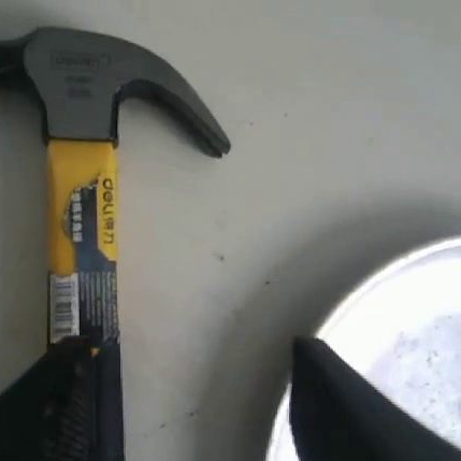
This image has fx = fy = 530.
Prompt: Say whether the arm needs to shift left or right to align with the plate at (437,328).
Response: right

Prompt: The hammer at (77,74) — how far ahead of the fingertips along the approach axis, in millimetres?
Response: 88

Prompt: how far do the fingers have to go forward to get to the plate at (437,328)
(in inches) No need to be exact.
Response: 4

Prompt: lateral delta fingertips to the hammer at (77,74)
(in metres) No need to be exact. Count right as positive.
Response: -0.04

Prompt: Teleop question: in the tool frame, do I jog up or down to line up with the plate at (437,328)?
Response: down

